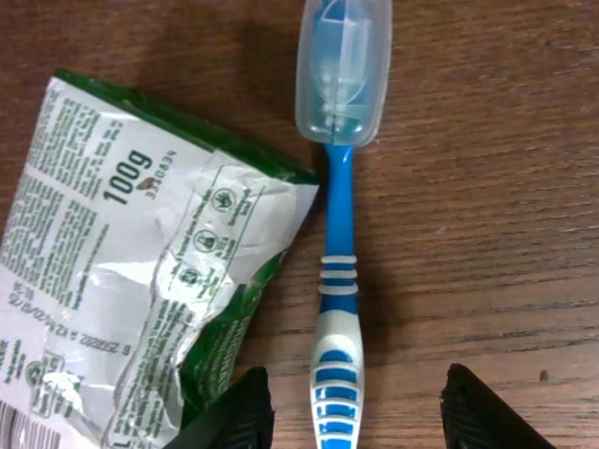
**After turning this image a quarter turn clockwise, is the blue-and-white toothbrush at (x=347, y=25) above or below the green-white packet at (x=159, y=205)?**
Below.

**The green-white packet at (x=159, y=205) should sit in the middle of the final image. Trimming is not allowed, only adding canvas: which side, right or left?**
Left.

